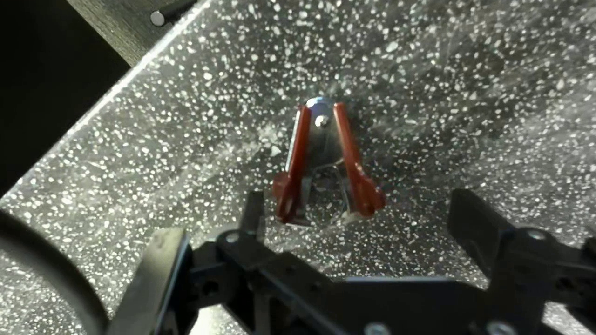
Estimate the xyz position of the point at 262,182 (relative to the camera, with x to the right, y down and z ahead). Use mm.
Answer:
(-20, 7, 182)

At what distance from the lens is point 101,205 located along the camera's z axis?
180 millimetres

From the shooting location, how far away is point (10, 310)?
0.709 feet

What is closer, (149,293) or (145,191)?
(149,293)

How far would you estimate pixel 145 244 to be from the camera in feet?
0.646

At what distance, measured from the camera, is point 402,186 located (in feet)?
0.630

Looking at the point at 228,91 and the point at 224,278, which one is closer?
the point at 224,278

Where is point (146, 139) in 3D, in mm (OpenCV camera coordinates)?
(-73, -14, 163)

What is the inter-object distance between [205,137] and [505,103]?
0.150 m

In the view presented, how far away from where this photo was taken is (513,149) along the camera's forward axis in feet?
0.609

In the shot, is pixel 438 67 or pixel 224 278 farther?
pixel 438 67

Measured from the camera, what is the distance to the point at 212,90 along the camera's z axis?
0.154 meters

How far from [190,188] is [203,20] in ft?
0.274

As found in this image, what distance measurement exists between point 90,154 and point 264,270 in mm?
121

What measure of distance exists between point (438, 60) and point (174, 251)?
136mm

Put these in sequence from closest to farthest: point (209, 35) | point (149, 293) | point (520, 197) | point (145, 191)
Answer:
1. point (149, 293)
2. point (209, 35)
3. point (145, 191)
4. point (520, 197)

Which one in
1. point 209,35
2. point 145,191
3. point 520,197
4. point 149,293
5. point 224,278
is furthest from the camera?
point 520,197

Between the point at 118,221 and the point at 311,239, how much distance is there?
0.108 meters

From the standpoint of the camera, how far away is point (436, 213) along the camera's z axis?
0.205 m

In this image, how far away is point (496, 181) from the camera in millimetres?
196

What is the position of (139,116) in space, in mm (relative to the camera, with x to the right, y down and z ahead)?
(-74, -24, 157)

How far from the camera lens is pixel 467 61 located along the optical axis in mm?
157

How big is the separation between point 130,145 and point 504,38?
180 millimetres
